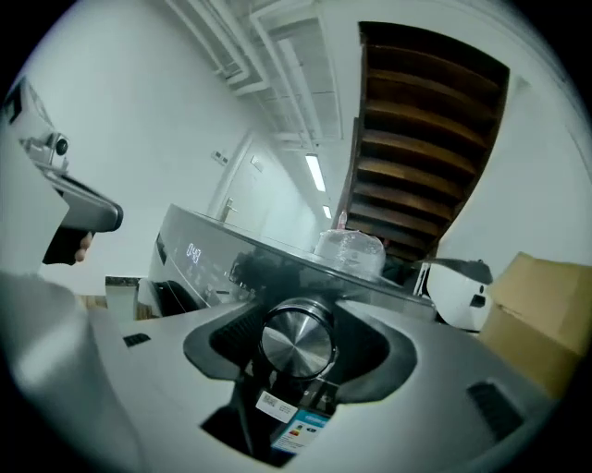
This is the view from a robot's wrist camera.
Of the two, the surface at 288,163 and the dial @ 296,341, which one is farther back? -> I think the surface at 288,163.
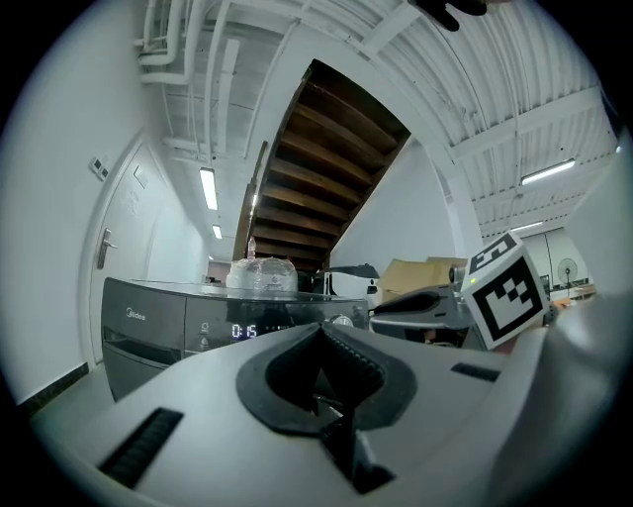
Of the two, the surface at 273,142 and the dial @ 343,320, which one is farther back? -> I think the surface at 273,142.
